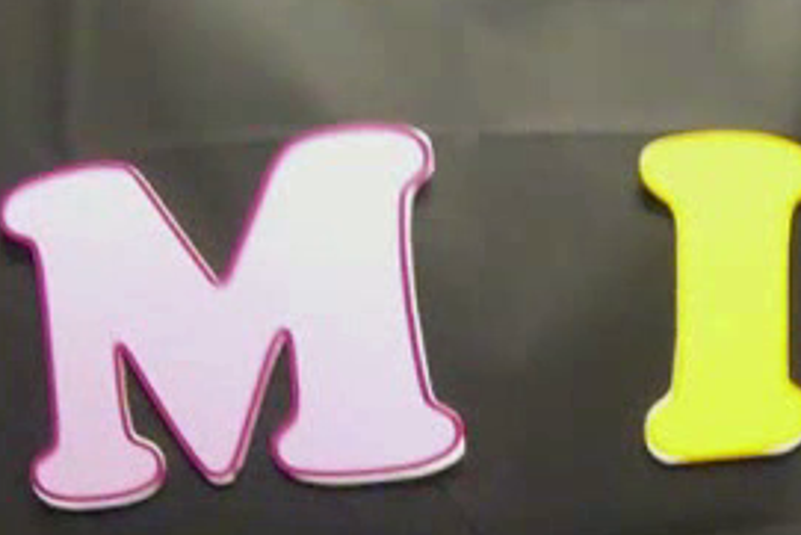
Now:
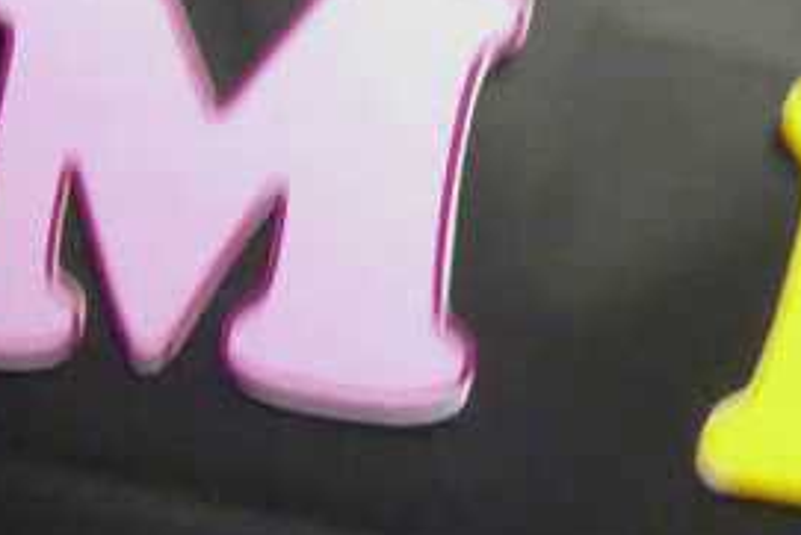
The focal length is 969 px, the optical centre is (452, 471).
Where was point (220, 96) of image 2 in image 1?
[217, 270]
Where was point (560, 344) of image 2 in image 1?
[522, 389]
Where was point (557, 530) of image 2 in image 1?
[564, 528]
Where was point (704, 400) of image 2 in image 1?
[643, 402]
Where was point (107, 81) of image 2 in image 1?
[128, 277]
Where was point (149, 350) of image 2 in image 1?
[219, 469]
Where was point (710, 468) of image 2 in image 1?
[662, 449]
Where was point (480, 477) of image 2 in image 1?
[490, 504]
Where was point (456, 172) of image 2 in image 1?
[410, 286]
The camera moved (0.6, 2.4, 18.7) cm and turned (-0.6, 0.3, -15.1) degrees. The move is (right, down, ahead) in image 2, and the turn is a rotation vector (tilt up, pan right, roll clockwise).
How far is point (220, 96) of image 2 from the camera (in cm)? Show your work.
Same point in image 1: (217, 270)
Lens distortion: too large to triangulate
Depth by eye ≈ 53.8 cm
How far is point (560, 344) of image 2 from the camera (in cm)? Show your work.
Same point in image 1: (522, 389)
Lens distortion: too large to triangulate
Depth by eye ≈ 57.9 cm
